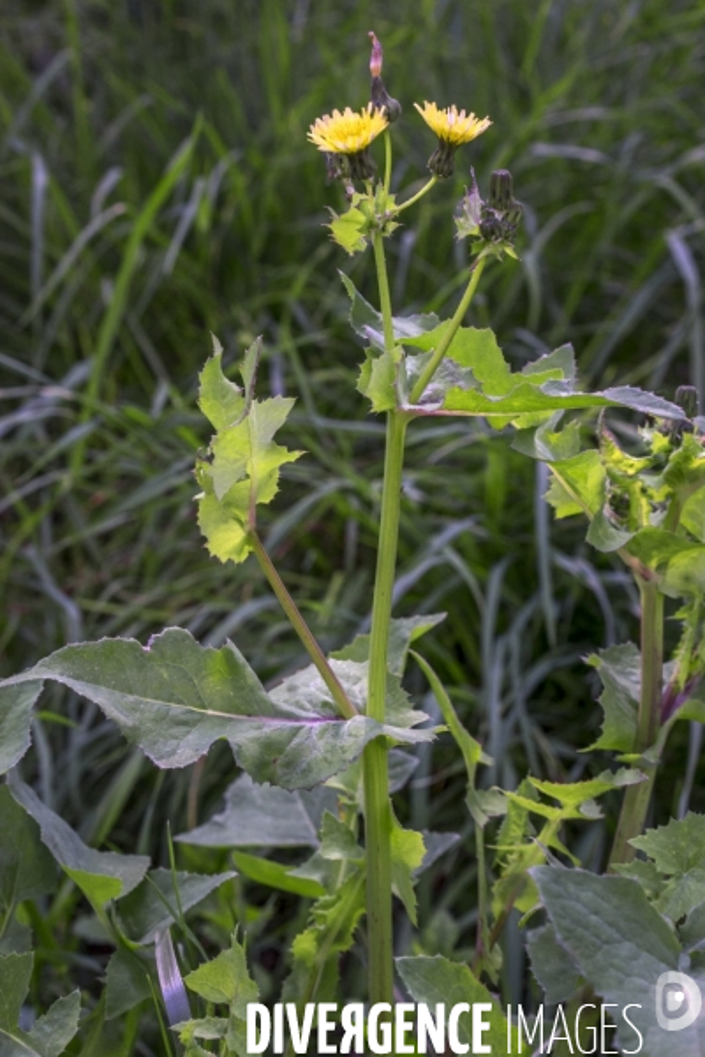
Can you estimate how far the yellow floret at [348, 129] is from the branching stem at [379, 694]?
15.7 cm.
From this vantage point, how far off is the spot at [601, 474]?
51.5 cm.
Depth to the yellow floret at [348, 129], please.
48.5 cm.
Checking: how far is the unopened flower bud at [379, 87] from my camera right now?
50.0 cm.
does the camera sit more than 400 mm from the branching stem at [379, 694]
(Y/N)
Y.
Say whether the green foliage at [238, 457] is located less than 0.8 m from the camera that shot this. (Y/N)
Y.
